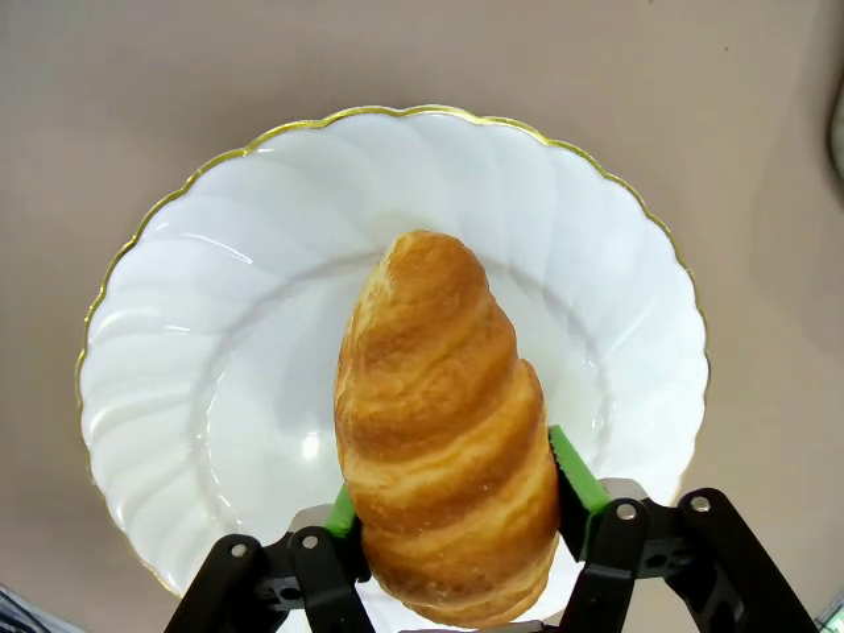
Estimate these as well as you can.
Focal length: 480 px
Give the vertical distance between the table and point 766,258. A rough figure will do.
Its height is 0.00 metres.
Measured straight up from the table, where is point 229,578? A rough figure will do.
It's 0.08 metres up.
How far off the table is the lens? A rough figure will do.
The camera is at 0.14 metres.
